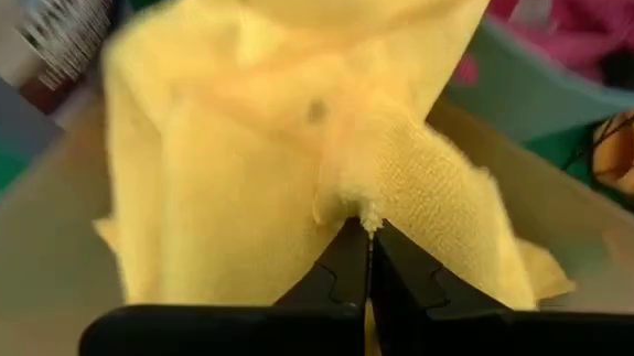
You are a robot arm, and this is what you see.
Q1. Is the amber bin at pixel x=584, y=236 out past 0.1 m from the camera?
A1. yes

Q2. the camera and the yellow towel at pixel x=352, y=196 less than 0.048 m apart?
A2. no

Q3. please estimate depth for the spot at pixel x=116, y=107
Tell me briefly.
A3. That's 0.141 m.

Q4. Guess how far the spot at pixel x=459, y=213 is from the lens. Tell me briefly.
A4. About 0.107 m.

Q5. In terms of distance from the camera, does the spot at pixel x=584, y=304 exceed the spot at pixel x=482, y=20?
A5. yes

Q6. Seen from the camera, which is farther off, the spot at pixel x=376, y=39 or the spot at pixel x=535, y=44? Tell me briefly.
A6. The spot at pixel x=535, y=44 is deeper.

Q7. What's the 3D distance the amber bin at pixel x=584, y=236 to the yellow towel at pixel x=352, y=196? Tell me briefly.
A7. Looks like 0.170 m.

